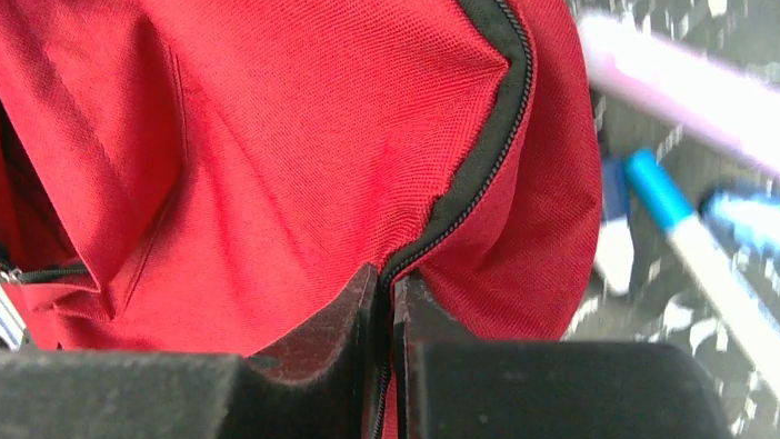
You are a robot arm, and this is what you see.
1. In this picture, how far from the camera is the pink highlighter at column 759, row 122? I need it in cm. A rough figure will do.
about 16 cm
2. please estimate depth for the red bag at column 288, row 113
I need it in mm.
about 162 mm
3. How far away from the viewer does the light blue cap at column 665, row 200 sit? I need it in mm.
about 177 mm
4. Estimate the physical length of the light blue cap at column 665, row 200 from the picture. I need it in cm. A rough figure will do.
about 3 cm
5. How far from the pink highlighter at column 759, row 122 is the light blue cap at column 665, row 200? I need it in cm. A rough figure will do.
about 4 cm
